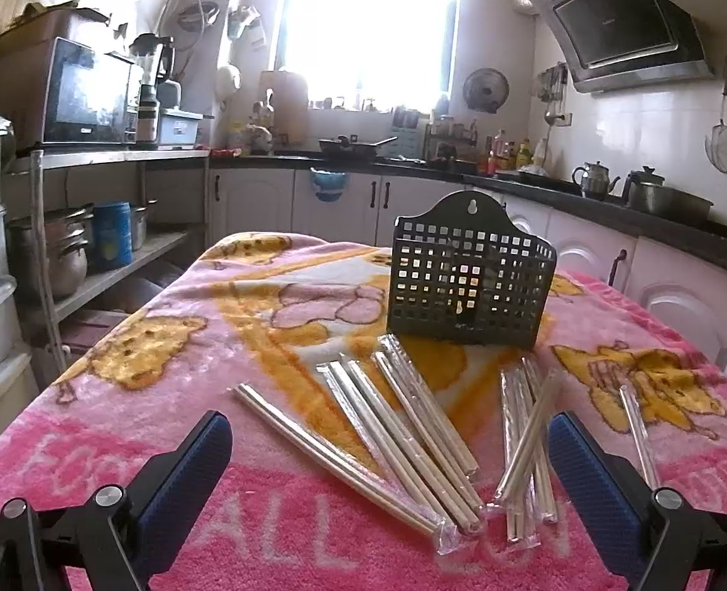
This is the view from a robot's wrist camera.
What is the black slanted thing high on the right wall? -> It is a range hood.
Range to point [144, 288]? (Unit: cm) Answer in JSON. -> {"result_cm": 127.3}
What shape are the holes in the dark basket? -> The holes are mostly small squares arranged in a grid.
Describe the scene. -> A table covered with a fuzzy pink cloth stands in a kitchen, with thin sticks in clear wrappers and a dark perforated holder on top. Behind it are white cabinets with a dark countertop, a bright window and a range hood. Metal shelves with pots and a microwave are on the left, and two gripper jaws show at the bottom.
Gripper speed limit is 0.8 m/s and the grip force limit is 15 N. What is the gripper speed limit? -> The gripper speed limit is 0.8 m/s.
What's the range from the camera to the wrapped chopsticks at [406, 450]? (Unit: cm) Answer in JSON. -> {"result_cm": 24.8}
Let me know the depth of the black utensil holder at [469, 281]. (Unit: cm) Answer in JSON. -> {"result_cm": 40.0}
